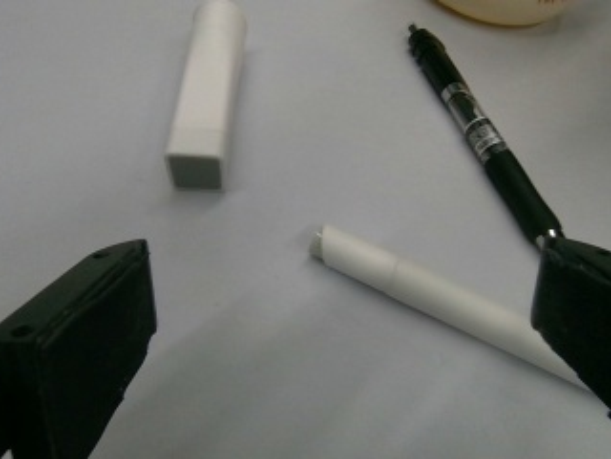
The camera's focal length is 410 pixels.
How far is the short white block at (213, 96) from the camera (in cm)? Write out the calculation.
Actual size ≈ 2.0 cm
Endpoints: (180, 90), (235, 100)
Size in pixels = √((235 - 180)² + (100 - 90)²) = 56 px
Distance from the camera = focal length · actual size / size in pixels = 410 · 2.0 / 56 = 14.6 cm
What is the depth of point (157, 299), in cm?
12.9
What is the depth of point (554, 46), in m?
0.236
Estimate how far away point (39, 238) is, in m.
0.136
